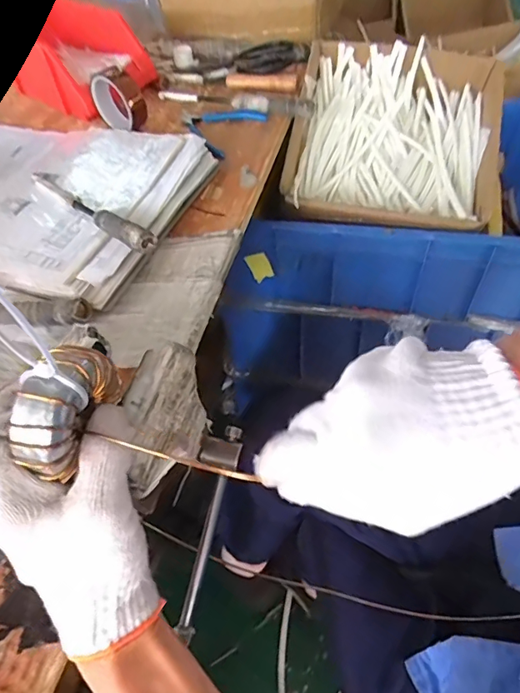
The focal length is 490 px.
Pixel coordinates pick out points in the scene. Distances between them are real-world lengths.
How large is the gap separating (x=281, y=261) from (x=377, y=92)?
349 millimetres

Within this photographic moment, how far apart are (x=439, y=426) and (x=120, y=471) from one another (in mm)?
175

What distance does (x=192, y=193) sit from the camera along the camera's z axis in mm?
654

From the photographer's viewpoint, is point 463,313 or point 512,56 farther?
point 512,56

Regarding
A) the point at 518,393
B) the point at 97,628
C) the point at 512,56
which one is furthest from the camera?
the point at 512,56

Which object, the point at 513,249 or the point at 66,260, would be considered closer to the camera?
the point at 66,260

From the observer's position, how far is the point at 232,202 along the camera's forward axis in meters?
0.65

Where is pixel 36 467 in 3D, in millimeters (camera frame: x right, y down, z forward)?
(-123, 67, 271)

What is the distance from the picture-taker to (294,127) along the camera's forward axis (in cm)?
78.3

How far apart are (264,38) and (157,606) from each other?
95.8 centimetres

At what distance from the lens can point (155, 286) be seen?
0.56 meters

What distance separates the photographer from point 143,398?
0.33m

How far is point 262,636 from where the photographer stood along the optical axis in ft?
3.30

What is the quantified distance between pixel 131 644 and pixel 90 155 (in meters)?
0.62

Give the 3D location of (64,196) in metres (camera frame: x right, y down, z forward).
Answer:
(-0.246, -0.190, 0.618)

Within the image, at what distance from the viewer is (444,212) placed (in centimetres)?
77.7

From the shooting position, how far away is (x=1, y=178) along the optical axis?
2.219ft

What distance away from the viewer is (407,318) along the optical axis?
838mm

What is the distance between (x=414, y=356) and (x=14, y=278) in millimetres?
472

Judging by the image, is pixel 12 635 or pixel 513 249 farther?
pixel 513 249

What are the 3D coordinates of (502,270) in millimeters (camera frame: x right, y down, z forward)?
(366, -115, 738)

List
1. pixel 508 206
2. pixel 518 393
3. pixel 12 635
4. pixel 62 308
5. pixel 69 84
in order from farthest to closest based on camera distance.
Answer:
pixel 508 206, pixel 69 84, pixel 62 308, pixel 12 635, pixel 518 393

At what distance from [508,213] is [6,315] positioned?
94.4cm
